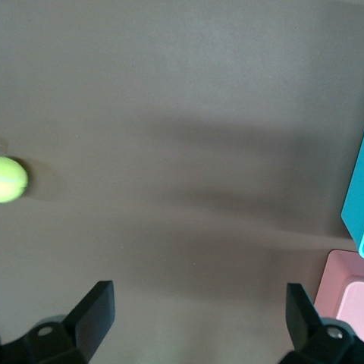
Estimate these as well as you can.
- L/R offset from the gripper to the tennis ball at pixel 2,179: 0.31 m left.
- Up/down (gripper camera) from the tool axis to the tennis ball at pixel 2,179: Up.
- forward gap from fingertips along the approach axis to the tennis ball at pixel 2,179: 0.27 m.
